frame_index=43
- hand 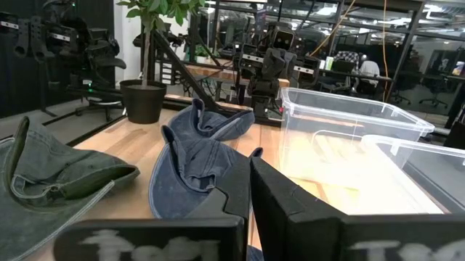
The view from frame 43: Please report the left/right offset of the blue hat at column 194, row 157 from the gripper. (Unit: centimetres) 8.6 cm left.
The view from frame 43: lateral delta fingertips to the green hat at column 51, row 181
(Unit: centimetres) 27.3 cm left.
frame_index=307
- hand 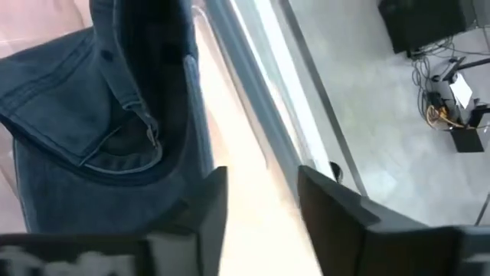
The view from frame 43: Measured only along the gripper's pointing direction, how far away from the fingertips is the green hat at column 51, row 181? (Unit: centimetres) 19.6 cm.
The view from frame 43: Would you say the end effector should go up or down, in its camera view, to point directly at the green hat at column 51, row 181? Down.
